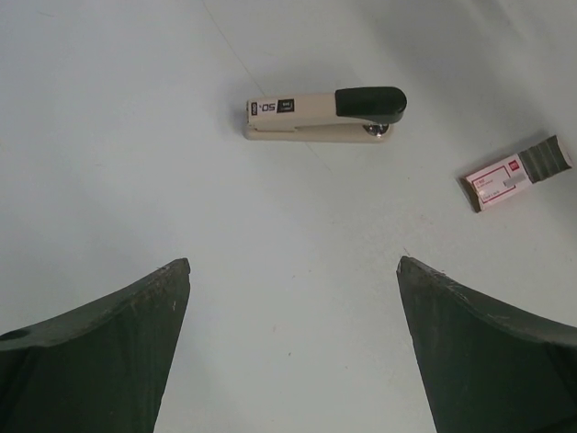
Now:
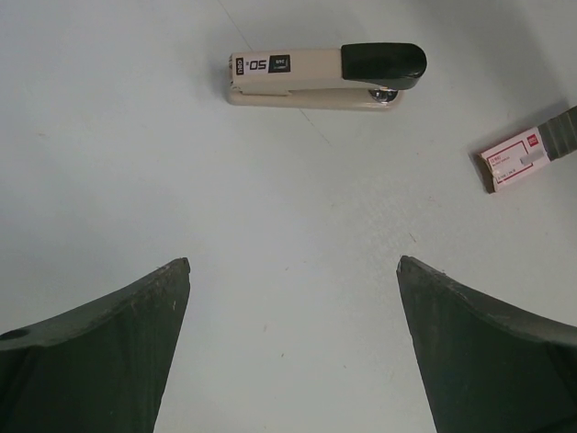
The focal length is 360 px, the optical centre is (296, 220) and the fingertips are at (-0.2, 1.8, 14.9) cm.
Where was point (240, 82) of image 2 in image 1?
[254, 120]
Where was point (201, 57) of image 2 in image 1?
[224, 103]
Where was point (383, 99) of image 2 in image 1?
[376, 133]
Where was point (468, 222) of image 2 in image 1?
[457, 237]
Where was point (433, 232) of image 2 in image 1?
[426, 247]
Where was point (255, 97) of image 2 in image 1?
[268, 133]
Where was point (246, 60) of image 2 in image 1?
[259, 104]
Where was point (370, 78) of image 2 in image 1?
[360, 114]
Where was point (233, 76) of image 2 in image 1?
[249, 117]
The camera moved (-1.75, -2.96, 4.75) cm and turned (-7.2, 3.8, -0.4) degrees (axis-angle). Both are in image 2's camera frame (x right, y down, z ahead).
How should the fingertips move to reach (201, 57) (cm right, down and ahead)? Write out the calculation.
Match in image 1: (224, 103)
Lens distortion: small
Corrected for the turn = (224, 103) rotated by (7.2, -3.8, 0.4) degrees = (195, 48)
Shift in y = 48 - 57 = -9 px, too small to triangulate
Estimated depth ~ 28.7 cm
Right of the camera = (x - centre x) * depth / focal length = (201 - 296) * 28.7 / 360 = -7.6 cm
Down from the camera = (y - centre y) * depth / focal length = (57 - 220) * 28.7 / 360 = -13.0 cm
Offset = (right, down, depth) - fingertips = (-7.6, -13.0, 28.7) - (-0.2, 1.8, 14.9) = (-7.4, -14.8, 13.8) cm
Between the fingers? no
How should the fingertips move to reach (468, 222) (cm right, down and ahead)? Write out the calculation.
Match in image 1: (457, 237)
Lens distortion: small
Corrected for the turn = (457, 237) rotated by (7.2, -3.8, 0.4) degrees = (429, 193)
Shift in x = 429 - 468 = -39 px
Pixels from centre = 429 - 296 = 133 px
Depth = (focal length * move right - pixels from centre * move ahead) / shift = (360 * (-1.75) - 133 * 4.75) / (-39) = (-630 - 631.75) / (-39) = -1261.75 / (-39) = 32.4 cm
Right of the camera = (x - centre x) * depth / focal length = (468 - 296) * 32.4 / 360 = 15.5 cm
Down from the camera = (y - centre y) * depth / focal length = (222 - 220) * 32.4 / 360 = 0.2 cm
Offset = (right, down, depth) - fingertips = (15.5, 0.2, 32.4) - (-0.2, 1.8, 14.9) = (15.7, -1.6, 17.5) cm
Between the fingers? no
